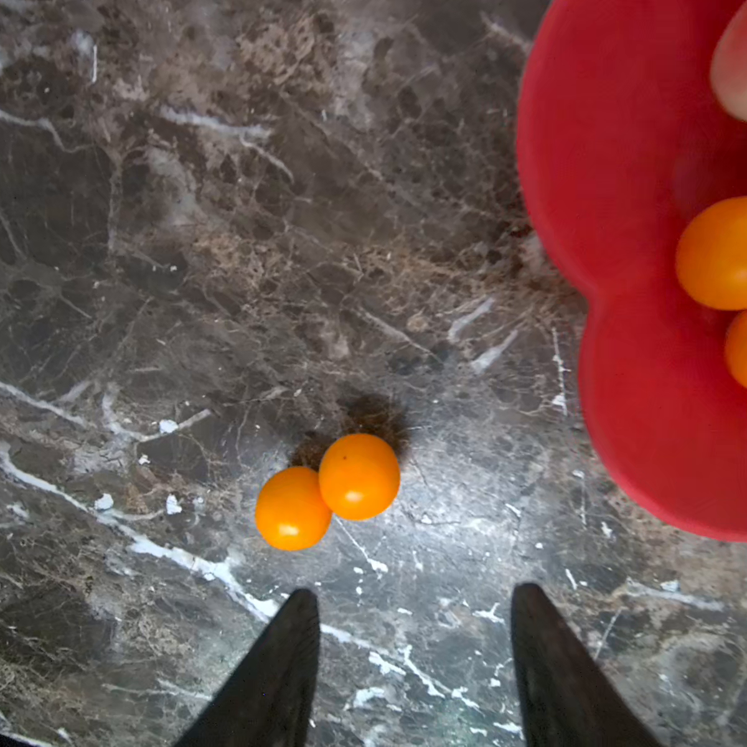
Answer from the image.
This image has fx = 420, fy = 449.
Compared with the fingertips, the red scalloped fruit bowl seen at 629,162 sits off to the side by 7 cm right.
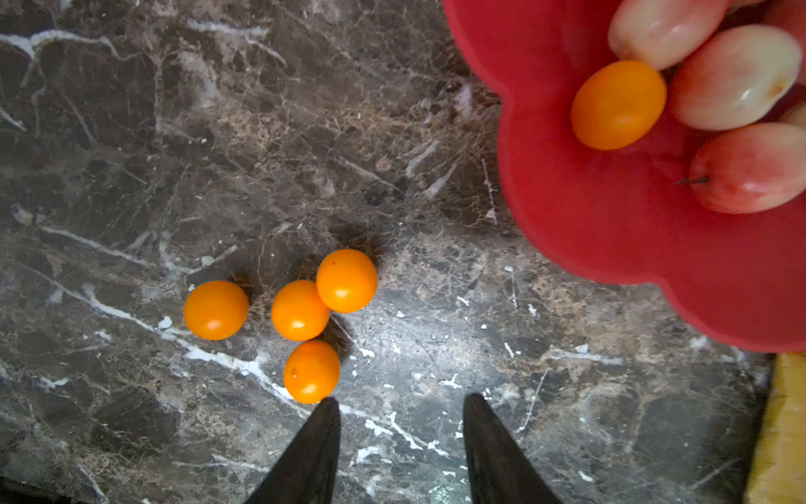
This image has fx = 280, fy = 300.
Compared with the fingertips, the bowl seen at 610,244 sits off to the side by 9 cm right.
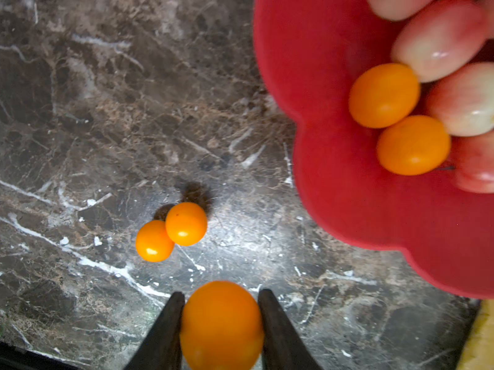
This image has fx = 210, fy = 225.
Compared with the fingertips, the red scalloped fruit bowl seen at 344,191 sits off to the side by 7 cm right.
